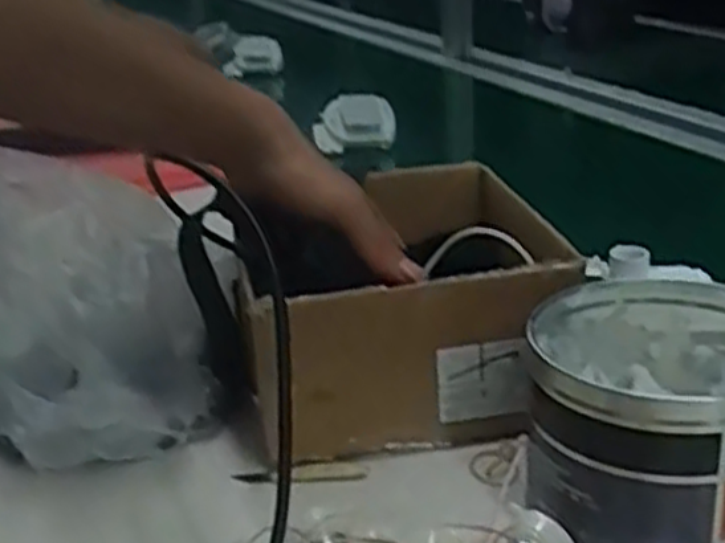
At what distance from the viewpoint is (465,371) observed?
537 millimetres

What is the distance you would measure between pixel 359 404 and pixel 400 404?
0.077 ft

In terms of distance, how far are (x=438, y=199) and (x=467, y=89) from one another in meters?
1.09

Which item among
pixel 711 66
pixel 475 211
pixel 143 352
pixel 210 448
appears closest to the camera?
pixel 143 352

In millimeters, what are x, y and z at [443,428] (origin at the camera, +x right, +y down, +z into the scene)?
(46, 89, 551)

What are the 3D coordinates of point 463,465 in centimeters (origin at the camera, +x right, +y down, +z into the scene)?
(5.6, 10.7, 53.3)

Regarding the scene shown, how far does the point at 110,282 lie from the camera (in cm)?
52.1

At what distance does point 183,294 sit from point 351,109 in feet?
2.22

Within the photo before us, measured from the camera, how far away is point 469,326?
0.53 metres

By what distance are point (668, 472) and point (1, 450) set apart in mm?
384

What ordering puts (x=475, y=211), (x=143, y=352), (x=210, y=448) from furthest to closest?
(x=475, y=211), (x=210, y=448), (x=143, y=352)

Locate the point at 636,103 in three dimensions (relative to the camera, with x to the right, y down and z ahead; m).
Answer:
(0.391, -0.239, 1.371)

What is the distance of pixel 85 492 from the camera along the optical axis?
0.55 m

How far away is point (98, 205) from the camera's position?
59.9 cm

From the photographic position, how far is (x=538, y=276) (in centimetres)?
51.9

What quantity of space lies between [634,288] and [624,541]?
0.434 feet

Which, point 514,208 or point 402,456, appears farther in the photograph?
point 514,208

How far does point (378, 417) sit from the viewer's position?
1.781 ft

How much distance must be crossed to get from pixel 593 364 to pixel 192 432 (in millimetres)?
229

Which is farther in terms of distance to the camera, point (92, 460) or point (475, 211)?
point (475, 211)

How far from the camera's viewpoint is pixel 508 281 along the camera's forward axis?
1.687 ft

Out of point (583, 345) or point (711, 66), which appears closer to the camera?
point (583, 345)

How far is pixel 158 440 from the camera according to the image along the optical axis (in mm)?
538
